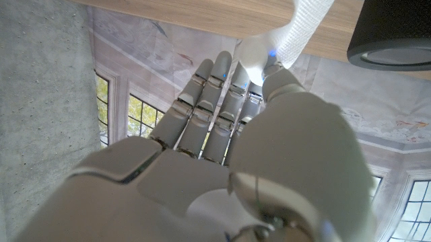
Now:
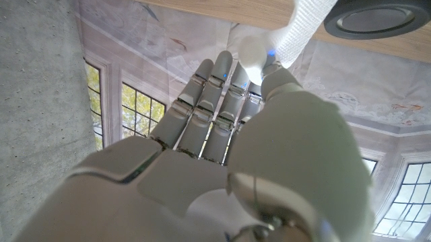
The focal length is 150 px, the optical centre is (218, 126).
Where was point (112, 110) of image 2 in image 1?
[118, 120]
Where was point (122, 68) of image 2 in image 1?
[130, 81]
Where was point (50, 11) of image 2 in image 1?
[65, 26]
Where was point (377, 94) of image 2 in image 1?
[381, 110]
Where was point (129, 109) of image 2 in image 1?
[135, 119]
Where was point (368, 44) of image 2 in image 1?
hidden
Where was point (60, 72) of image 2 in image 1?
[71, 83]
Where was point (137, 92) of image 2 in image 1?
[143, 103]
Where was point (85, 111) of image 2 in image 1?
[92, 120]
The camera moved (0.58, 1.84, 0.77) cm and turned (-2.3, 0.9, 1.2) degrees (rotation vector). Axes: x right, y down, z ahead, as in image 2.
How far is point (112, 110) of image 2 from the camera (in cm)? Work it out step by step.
Same point in image 1: (118, 120)
Lens distortion: small
Without the rotation = (118, 120) rotated by (2.3, -0.9, -1.2) degrees = (114, 116)
Shift in y = 116 - 110 = 6 px, too small to triangulate
Estimated depth ~ 54.0 cm
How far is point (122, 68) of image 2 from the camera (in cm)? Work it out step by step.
Same point in image 1: (130, 81)
Lens distortion: small, but non-square pixels can throw off triangulation
Estimated depth ~ 49.4 cm
